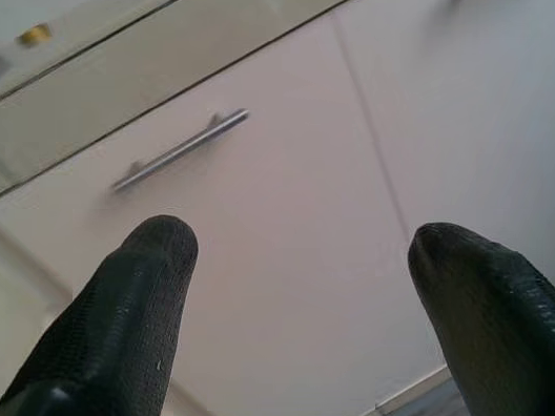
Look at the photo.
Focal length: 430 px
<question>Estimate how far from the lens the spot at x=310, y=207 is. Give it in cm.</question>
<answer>approximately 53 cm</answer>
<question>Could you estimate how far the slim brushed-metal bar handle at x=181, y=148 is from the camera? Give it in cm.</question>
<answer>approximately 41 cm</answer>
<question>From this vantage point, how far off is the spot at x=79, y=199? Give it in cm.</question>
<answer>approximately 43 cm</answer>
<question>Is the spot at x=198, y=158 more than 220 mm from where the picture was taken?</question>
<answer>yep</answer>
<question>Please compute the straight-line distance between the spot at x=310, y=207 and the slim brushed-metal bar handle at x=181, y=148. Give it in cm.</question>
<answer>approximately 19 cm</answer>
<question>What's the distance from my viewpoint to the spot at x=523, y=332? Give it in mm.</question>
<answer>approximately 62 mm</answer>
